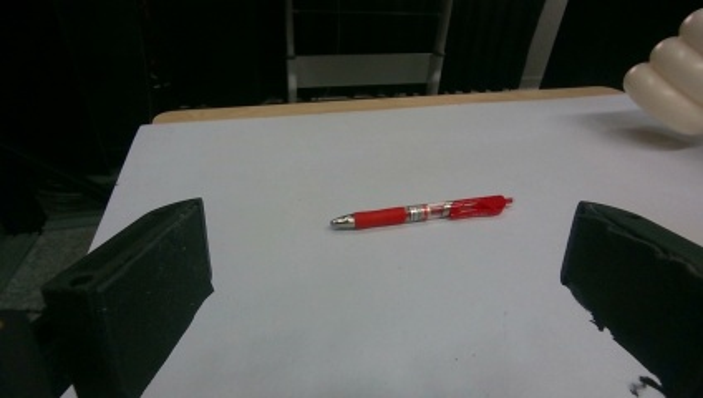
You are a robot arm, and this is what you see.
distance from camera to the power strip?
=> I don't see any power strip in this image.
Please verify whether the lens is less than 18 cm from the point at <576, 251>. Write 1 for yes and 0 for no.
=> 1
Depth of the pen from the viewer?
=> 26.8 cm
